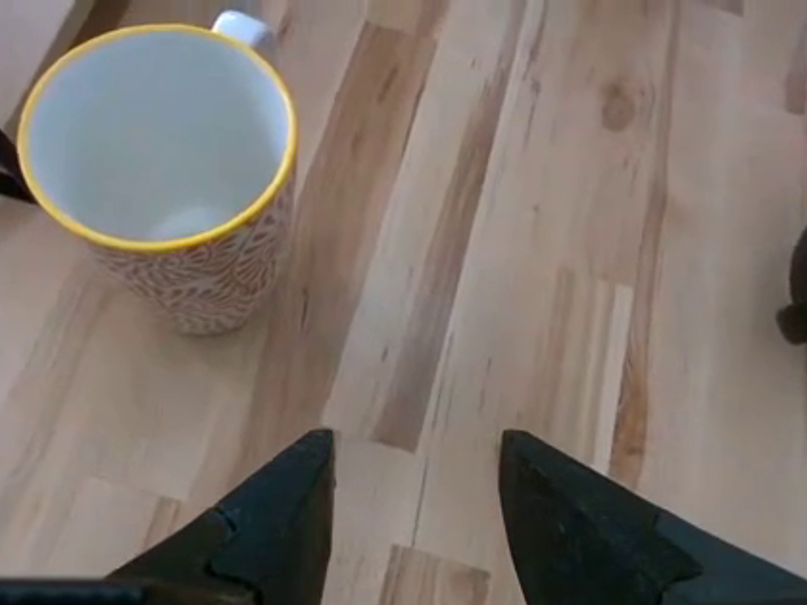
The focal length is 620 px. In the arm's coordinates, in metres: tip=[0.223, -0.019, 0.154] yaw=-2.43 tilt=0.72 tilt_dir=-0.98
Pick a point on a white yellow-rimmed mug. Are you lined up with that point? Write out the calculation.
White yellow-rimmed mug: at (158, 125)
Spot straight below the gripper: (355, 534)
Offset right in the picture ~ -0.083 m
Offset up in the picture ~ 0.146 m
Picture right, in the arm's axes = (cos(yaw), sin(yaw)) = (cos(-2.43), sin(-2.43)) = (-0.757, -0.653)
Picture up, in the arm's axes = (-sin(yaw), cos(yaw)) = (0.653, -0.757)
Move = offset right * picture right + offset up * picture up = -0.083 * (-0.757, -0.653) + 0.146 * (0.653, -0.757) = (0.158, -0.056) m
New position = tip + move = (0.223, -0.019) + (0.158, -0.056) = (0.381, -0.075) m
Distance to move = sqrt(0.158**2 + (-0.056)**2) = 0.168 m
Lined up (within 0.02 m)? 0.168 >= 0.02, so no
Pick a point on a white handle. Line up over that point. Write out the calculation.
White handle: at (260, 37)
Spot straight below the gripper: (355, 534)
Offset right in the picture ~ -0.044 m
Offset up in the picture ~ 0.165 m
Picture right, in the arm's axes = (cos(yaw), sin(yaw)) = (cos(-2.43), sin(-2.43)) = (-0.757, -0.653)
Picture up, in the arm's axes = (-sin(yaw), cos(yaw)) = (0.653, -0.757)
Move = offset right * picture right + offset up * picture up = -0.044 * (-0.757, -0.653) + 0.165 * (0.653, -0.757) = (0.141, -0.096) m
New position = tip + move = (0.223, -0.019) + (0.141, -0.096) = (0.364, -0.115) m
Distance to move = sqrt(0.141**2 + (-0.096)**2) = 0.171 m
Lined up before moving (within 0.02 m)? 0.171 >= 0.02, so no
